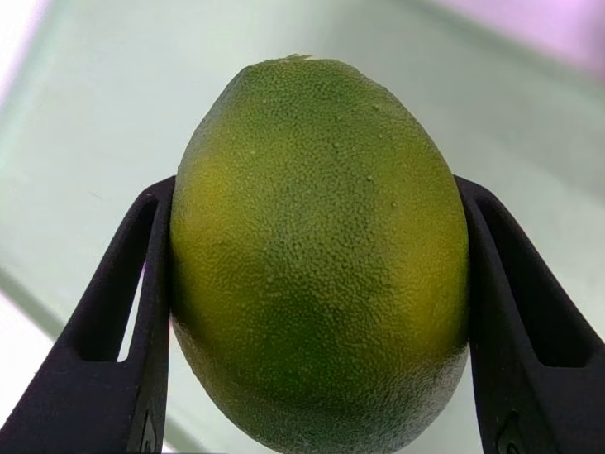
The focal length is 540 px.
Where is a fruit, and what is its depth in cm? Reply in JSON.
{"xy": [320, 238], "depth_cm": 9.7}
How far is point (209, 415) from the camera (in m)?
0.301
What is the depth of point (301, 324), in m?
0.098
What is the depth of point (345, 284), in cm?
9.6
